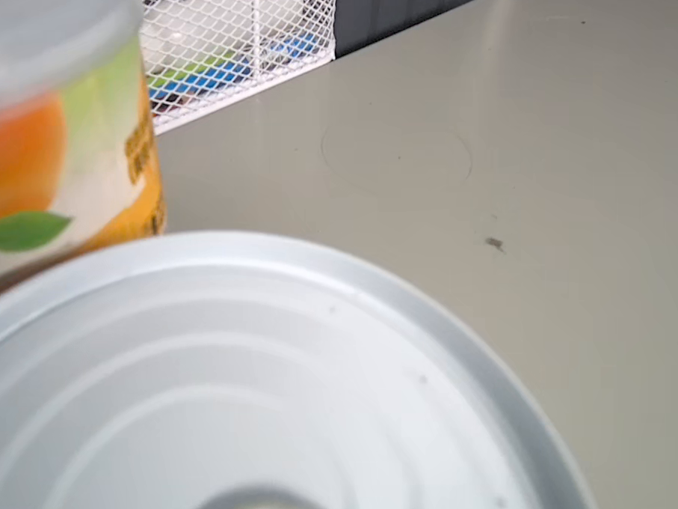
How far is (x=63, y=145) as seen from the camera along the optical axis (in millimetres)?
70

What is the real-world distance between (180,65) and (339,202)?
109 mm

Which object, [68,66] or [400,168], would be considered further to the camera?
[400,168]

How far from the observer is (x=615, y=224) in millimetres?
188

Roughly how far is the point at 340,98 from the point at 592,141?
10.9 cm

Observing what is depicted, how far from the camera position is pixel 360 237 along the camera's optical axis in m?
0.172

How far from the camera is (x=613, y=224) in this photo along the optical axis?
0.616 feet

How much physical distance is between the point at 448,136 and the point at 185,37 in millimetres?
127

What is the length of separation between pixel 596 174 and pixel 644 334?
0.247 feet

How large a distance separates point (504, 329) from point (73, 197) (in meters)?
0.119

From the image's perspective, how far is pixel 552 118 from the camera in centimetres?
23.8

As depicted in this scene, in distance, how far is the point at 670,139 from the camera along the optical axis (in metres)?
0.232

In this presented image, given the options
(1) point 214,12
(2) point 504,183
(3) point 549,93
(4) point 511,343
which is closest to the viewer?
(4) point 511,343

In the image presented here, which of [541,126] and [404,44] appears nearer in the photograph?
[541,126]

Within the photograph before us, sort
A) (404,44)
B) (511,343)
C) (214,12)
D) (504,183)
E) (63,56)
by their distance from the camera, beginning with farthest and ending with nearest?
(404,44)
(214,12)
(504,183)
(511,343)
(63,56)

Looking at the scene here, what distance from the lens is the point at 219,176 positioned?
0.188m

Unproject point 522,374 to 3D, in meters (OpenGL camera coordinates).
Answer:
(0.047, -0.030, -0.139)

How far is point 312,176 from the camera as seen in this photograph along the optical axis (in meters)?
0.193

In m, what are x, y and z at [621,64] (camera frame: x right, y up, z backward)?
(0.144, 0.091, -0.281)

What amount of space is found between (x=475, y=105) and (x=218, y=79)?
118 millimetres

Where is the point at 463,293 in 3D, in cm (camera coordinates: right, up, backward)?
(3.7, -1.1, -15.8)

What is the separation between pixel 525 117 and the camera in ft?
0.776
